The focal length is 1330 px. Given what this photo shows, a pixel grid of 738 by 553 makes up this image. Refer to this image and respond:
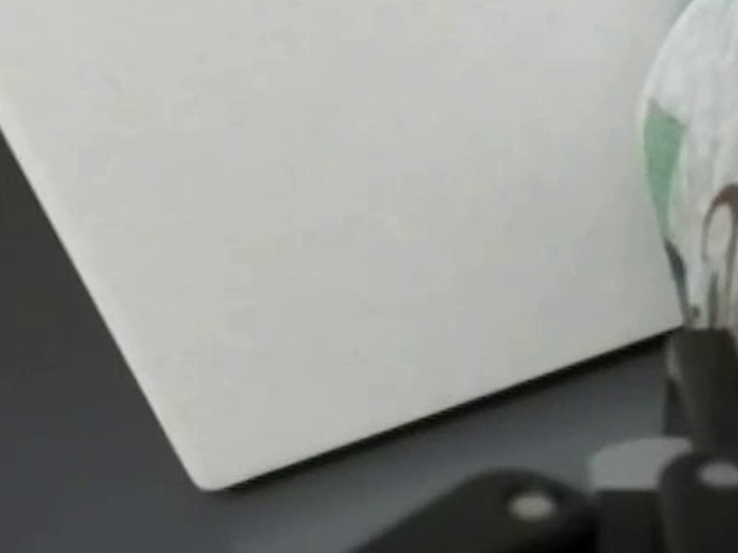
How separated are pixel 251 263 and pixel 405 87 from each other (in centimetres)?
4.6

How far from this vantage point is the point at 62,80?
0.769 ft

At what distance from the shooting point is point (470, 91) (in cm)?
24.3

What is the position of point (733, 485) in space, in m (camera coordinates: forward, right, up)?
(0.124, 0.035, -0.020)

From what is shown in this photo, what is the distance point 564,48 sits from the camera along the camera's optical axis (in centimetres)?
24.0

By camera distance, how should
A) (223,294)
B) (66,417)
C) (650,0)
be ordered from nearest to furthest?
(650,0)
(223,294)
(66,417)

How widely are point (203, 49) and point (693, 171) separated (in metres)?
0.089

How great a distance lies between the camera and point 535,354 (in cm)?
27.7

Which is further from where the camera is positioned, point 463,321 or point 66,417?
point 66,417

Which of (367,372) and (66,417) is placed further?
(66,417)

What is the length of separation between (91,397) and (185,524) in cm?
6.4

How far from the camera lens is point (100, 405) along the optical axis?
0.340 metres

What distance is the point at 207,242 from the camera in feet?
0.833

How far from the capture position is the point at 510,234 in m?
0.260

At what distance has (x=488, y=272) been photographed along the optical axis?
264 millimetres

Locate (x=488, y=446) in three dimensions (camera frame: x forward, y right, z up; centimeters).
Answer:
(28.0, 2.6, -3.6)

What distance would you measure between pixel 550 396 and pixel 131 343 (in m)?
0.088

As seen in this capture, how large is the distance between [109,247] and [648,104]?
4.04 inches

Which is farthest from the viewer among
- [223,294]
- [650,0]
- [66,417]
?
[66,417]

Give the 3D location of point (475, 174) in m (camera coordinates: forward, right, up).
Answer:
(0.252, 0.021, 0.019)

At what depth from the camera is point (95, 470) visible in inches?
12.59

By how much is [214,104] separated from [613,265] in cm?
8.6
